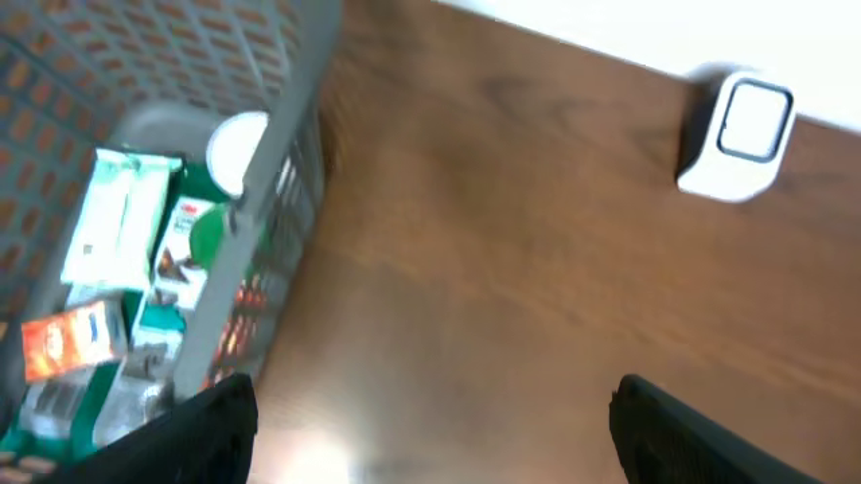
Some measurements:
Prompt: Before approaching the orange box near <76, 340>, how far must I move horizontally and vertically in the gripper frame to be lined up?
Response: left: 0.316 metres, then down: 0.174 metres

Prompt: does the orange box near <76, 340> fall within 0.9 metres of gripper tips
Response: yep

